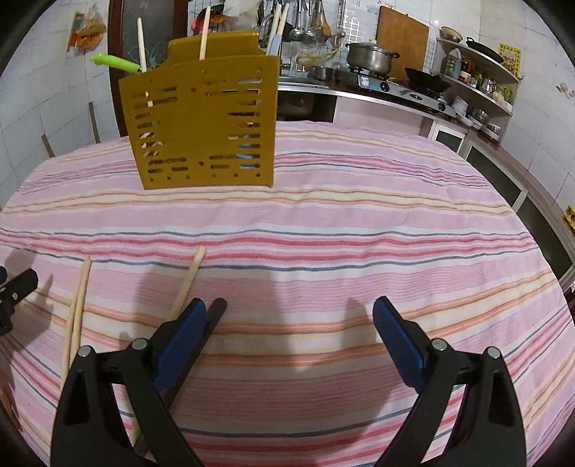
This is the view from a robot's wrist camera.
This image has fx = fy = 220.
Give me the depth of point (223, 105). Measure in m. Round it. Answer: Its depth is about 0.16 metres.
Could you check which is nearer to the camera, point (386, 265) or point (448, 125)? Answer: Point (386, 265).
Give the depth of point (455, 292) relative to the camera. Measure in m. Round it. Answer: I'd say 0.14 metres.
For my depth test, please say which of point (159, 337) and point (421, 156) is the farther object. Answer: That's point (421, 156).
Is point (355, 60) in excess of 0.4 metres from the lens? Answer: Yes.
I'm wondering how far point (386, 265) is from point (223, 105). Measure in m. Round it. Answer: Roughly 0.19 metres.
